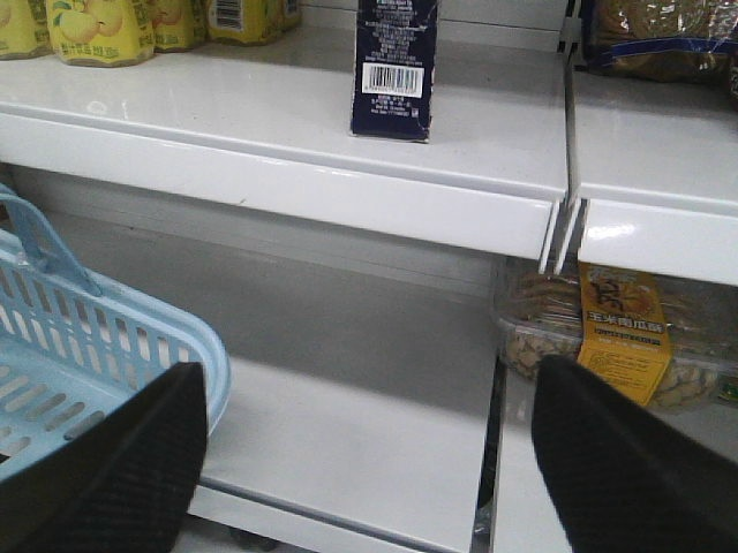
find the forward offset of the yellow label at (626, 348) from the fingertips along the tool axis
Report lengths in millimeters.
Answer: 337 mm forward.
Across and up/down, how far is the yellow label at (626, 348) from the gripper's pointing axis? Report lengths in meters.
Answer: Move 0.230 m right and 0.183 m down.
